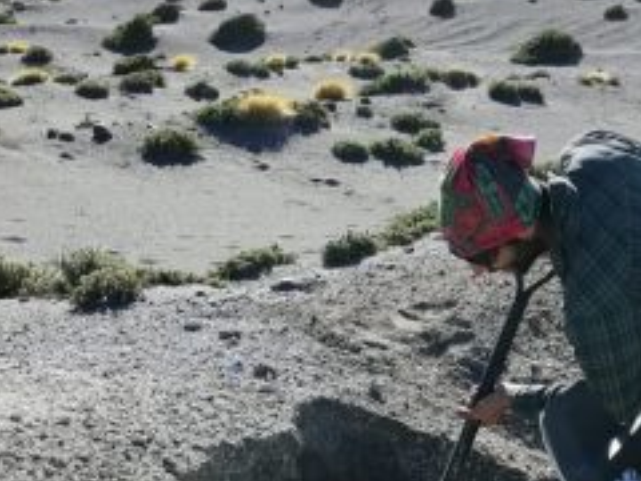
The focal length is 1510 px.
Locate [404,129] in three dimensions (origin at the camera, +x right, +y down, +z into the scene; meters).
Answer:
(1.10, -1.46, 19.82)

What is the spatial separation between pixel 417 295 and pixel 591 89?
49.6 feet

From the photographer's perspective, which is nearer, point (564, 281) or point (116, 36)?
point (564, 281)

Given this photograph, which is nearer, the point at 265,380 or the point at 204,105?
the point at 265,380

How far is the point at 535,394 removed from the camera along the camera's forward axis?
498cm

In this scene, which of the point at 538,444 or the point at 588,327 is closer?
the point at 588,327

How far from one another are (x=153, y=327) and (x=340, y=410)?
67.5 inches

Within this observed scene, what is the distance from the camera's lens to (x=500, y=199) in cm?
422

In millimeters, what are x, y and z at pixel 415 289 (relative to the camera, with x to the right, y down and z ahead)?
(555, 289, 8832)

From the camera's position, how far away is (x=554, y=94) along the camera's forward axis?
22755 mm

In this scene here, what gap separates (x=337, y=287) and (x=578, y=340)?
4.64 meters

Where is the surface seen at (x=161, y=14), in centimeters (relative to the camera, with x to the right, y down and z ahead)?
(-343, -490, 3305)

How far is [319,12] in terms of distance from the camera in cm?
3478

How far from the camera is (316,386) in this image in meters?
6.67

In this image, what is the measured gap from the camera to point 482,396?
190 inches

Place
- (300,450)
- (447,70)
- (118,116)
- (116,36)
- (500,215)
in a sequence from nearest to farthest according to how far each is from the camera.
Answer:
(500,215) → (300,450) → (118,116) → (447,70) → (116,36)

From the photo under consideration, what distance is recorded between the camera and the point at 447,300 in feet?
28.4

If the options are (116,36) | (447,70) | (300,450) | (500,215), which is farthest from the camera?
(116,36)

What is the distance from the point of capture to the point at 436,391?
718cm

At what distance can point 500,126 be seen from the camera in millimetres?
20540

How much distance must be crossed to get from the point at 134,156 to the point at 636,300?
45.9 ft

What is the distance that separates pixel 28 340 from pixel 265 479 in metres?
2.21

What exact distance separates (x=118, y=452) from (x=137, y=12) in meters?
30.3
